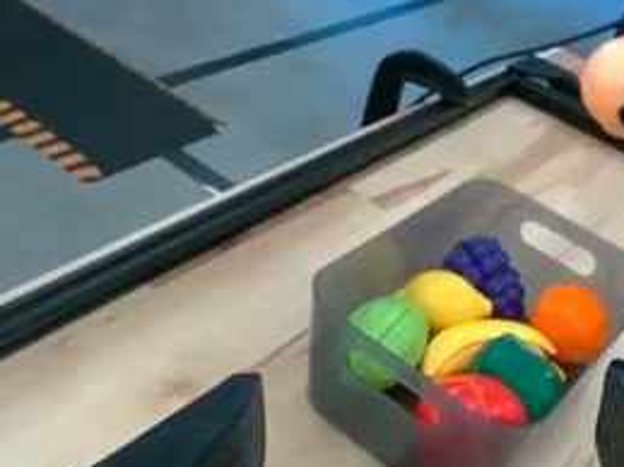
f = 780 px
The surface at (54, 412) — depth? 16.5 inches.
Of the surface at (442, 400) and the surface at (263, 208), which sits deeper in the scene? The surface at (263, 208).
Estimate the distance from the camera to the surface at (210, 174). 85.9 inches.
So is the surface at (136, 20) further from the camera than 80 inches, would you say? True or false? True.
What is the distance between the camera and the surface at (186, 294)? 20.0 inches.
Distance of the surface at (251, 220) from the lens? 22.9 inches.
